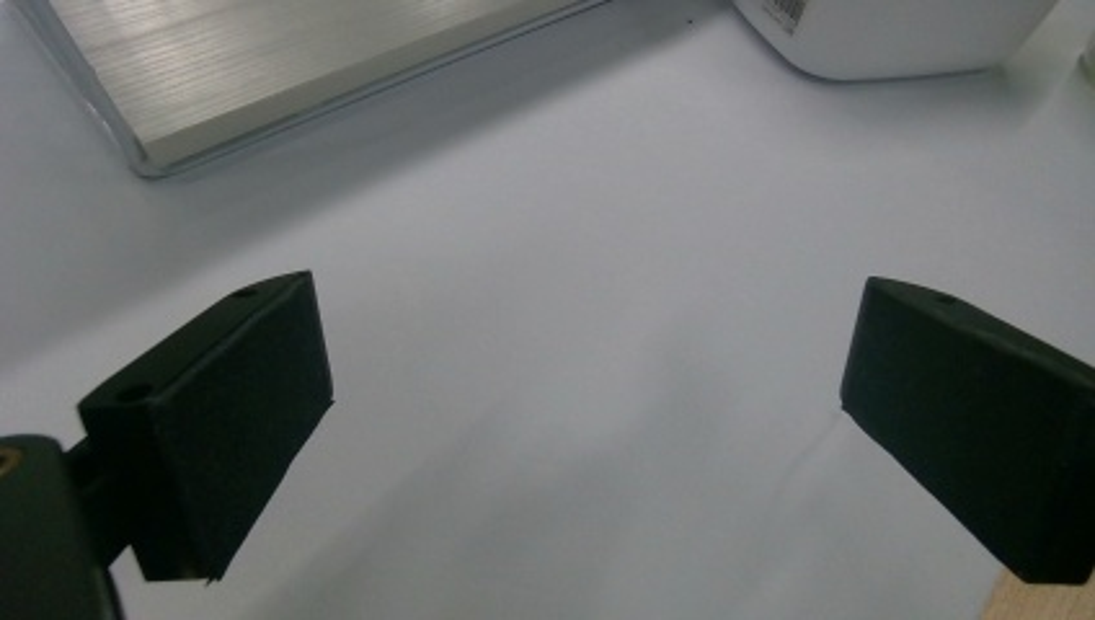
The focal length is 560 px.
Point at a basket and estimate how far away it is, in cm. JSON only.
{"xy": [321, 50], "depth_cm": 20.9}
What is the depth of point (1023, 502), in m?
0.066
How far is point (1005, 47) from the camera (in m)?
0.242
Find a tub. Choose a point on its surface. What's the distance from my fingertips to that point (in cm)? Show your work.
Where the fingertips would meet: at (597, 320), depth ≈ 11.2 cm
Tub: at (905, 32), depth ≈ 22.5 cm
Forward = object depth - fingertip depth = 22.5 - 11.2 = 11.3 cm
Right of the fingertips ≈ 13.5 cm
Down from the fingertips ≈ -11.5 cm
Distance = sqrt(forward^2 + right^2 + down^2) = sqrt(11.3^2 + 13.5^2 + (-11.5)^2) = 21.0 cm
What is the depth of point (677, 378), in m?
0.149
